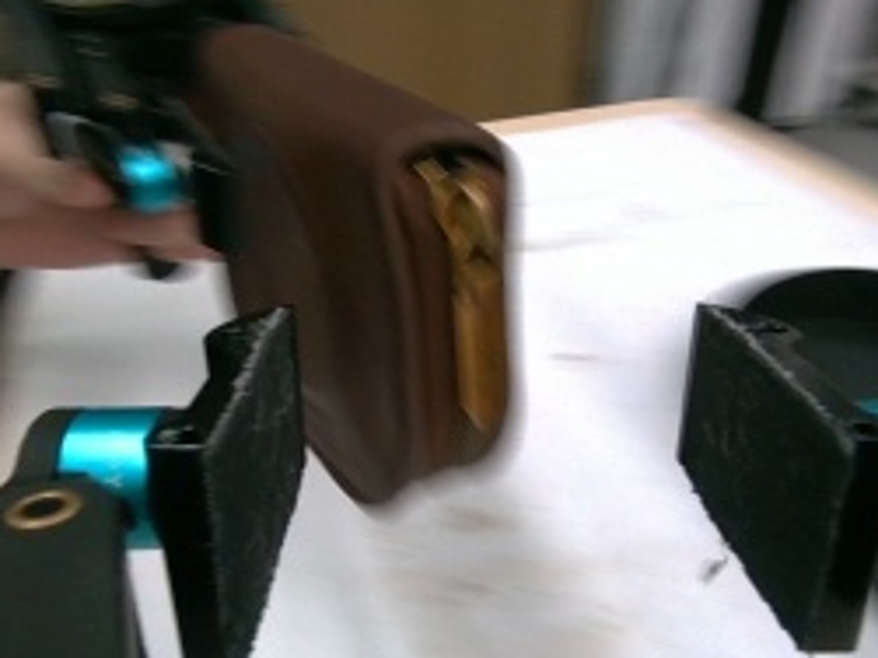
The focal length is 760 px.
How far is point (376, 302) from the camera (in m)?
0.123
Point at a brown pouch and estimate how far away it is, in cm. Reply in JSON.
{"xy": [355, 222], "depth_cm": 12.0}
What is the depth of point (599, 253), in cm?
44.8
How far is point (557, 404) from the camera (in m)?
0.337
